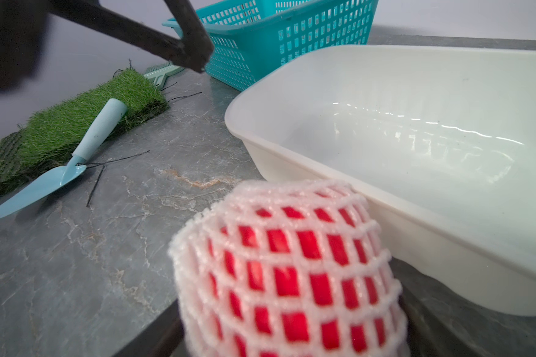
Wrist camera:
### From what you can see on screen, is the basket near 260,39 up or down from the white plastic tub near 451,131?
up

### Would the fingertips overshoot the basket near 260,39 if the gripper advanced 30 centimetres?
yes

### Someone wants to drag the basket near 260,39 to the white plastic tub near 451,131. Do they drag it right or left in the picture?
right

